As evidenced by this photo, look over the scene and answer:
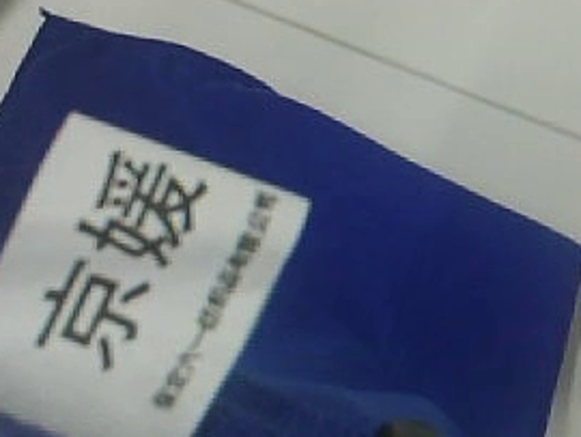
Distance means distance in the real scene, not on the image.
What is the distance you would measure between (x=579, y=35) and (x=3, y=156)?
0.332 m

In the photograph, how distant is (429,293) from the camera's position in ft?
1.803

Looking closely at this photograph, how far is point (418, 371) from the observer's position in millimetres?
533

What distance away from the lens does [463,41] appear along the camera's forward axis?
0.614m

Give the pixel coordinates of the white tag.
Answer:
[119, 276]

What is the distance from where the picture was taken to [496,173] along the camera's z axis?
0.578 metres

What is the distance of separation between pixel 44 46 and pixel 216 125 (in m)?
0.119

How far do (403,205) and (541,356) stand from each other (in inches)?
4.26

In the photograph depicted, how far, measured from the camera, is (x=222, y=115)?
60.6 cm

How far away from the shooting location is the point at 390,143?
0.593 metres

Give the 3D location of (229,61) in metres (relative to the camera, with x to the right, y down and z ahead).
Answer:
(-0.035, -0.091, 0.626)

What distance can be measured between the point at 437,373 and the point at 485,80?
174mm

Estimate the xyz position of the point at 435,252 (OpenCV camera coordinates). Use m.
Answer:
(0.076, 0.018, 0.559)

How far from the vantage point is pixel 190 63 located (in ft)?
2.049

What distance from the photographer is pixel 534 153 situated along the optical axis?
0.580 m
